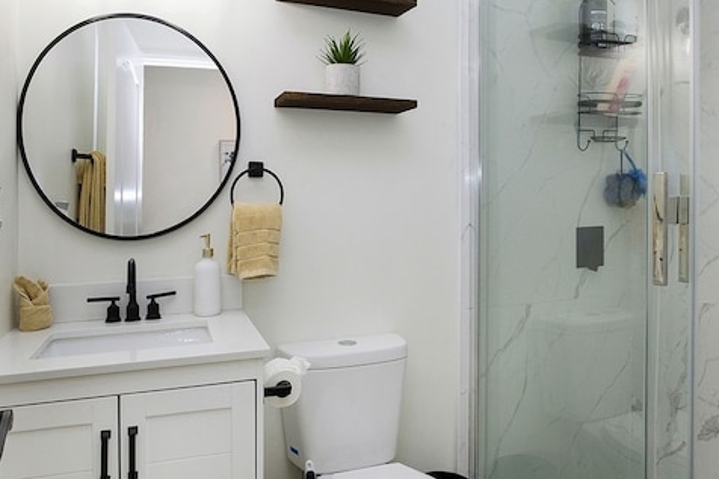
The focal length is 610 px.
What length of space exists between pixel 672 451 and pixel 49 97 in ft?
6.14

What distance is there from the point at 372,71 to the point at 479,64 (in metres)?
0.39

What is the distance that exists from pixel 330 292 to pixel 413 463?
27.3 inches

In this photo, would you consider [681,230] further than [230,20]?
No

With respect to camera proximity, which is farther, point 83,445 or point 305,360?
point 305,360

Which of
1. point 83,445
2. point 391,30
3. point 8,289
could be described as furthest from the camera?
point 391,30

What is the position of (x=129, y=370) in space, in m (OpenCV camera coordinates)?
(-0.51, 0.29, 1.38)

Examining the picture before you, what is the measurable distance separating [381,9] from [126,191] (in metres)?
0.99

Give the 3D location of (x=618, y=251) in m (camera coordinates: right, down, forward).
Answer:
(0.67, 0.03, 1.56)

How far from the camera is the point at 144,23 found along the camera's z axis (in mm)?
1774

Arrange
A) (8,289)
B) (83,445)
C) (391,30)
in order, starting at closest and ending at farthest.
1. (83,445)
2. (8,289)
3. (391,30)

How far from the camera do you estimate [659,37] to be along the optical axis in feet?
4.67

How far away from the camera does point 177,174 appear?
5.99 ft

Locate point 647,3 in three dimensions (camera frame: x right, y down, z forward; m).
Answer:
(0.69, -0.57, 1.43)

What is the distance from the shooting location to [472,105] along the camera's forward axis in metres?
2.13

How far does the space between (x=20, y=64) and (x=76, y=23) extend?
0.19m

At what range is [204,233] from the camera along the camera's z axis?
1.87 metres

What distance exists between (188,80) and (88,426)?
992 mm

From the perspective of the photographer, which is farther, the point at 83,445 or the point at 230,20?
the point at 230,20

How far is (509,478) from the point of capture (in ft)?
6.74

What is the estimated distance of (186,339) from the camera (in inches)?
67.7

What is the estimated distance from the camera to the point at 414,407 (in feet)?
7.11

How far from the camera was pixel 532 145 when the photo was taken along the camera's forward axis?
1857mm
